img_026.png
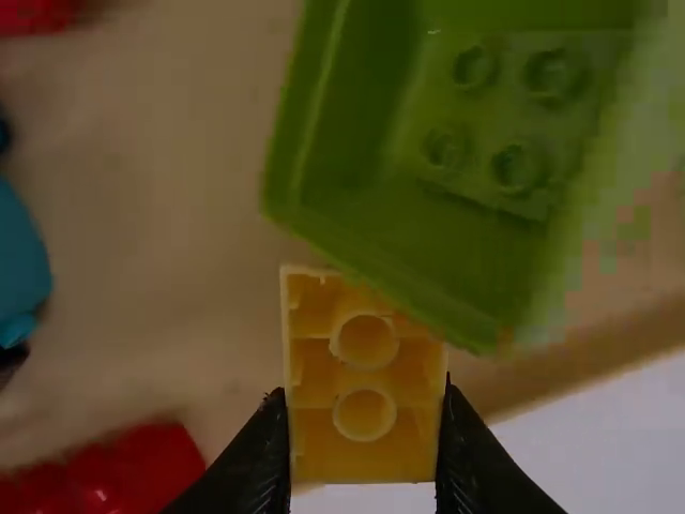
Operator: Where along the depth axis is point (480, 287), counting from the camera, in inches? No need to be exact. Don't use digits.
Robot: Three inches
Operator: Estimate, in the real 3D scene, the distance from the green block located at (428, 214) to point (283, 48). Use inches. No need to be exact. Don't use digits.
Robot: Two inches
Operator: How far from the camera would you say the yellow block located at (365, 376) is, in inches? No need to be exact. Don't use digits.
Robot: Three inches
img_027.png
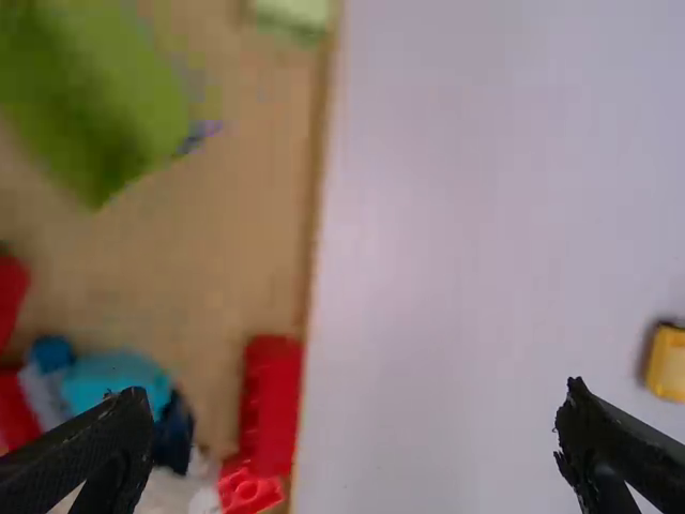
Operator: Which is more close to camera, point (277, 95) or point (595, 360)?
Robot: Point (277, 95)
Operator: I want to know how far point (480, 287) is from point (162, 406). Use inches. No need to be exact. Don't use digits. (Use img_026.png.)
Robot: Four inches
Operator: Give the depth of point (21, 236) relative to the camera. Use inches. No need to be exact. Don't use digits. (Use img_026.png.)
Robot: Four inches
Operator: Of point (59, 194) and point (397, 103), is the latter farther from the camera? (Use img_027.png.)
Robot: Yes
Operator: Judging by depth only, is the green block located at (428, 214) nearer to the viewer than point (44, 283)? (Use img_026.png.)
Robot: Yes
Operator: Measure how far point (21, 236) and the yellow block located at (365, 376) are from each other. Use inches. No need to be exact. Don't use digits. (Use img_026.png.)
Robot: Four inches
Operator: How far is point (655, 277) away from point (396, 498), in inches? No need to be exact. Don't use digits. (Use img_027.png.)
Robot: Ten inches
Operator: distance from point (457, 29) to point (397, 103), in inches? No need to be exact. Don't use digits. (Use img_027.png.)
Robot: Two inches
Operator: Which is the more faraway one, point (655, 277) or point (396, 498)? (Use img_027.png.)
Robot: Point (655, 277)
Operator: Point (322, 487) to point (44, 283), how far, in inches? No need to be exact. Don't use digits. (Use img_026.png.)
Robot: Four inches
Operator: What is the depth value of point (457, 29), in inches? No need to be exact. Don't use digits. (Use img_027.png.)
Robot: Nine inches
